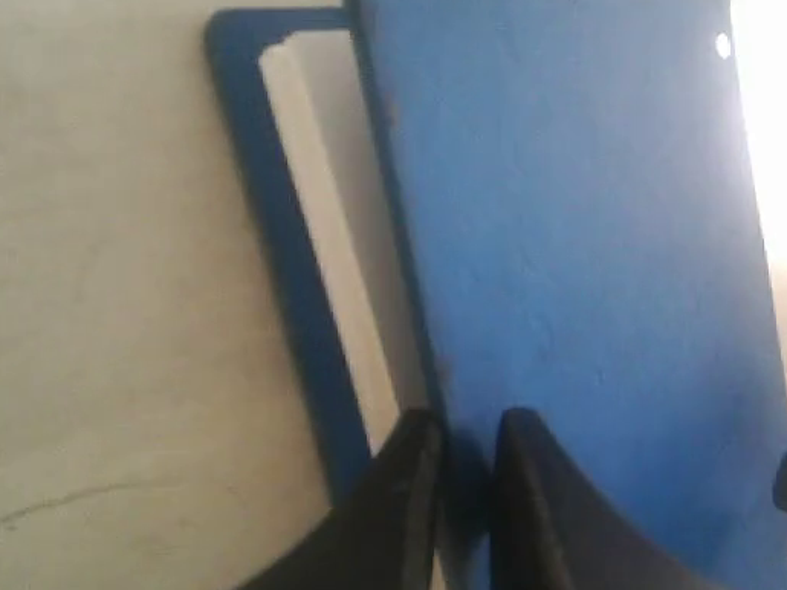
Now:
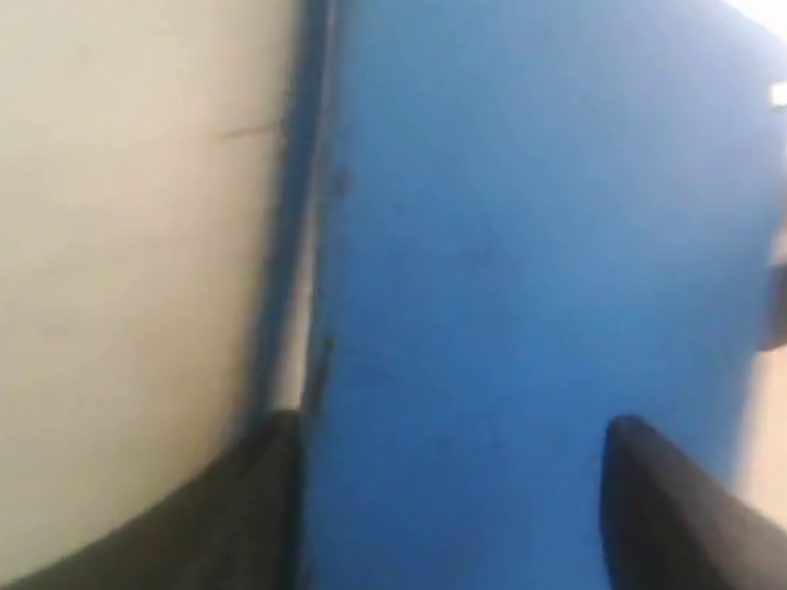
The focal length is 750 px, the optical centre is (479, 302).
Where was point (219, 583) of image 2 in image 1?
on the gripper
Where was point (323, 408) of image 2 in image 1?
moved
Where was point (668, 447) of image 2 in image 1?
on the gripper
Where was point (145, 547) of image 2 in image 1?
on the gripper
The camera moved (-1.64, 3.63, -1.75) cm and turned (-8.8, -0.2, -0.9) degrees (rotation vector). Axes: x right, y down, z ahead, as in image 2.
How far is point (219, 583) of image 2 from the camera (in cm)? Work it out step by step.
Same point in image 1: it moves with the camera, so can't triangulate
Estimated depth ≈ 7.5 cm
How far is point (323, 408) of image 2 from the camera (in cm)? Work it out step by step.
Same point in image 1: it moved, so can't triangulate
Estimated depth ≈ 10.8 cm
